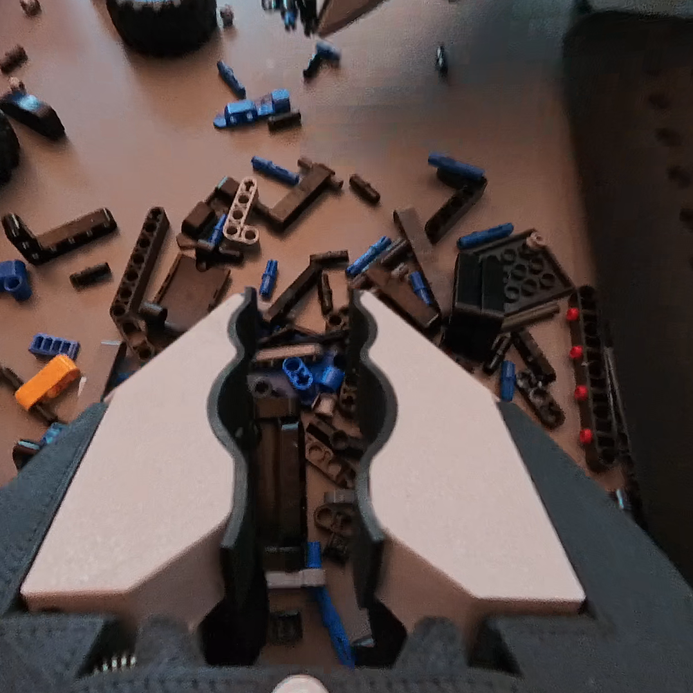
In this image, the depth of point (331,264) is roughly 218 mm.
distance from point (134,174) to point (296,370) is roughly 130 mm
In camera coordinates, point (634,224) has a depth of 210 mm.
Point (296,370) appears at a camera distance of 185 mm.
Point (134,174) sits 235 mm from the camera.
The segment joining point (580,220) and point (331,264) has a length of 110 mm.
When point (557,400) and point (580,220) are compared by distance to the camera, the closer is point (557,400).
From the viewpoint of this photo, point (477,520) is 74 mm away.
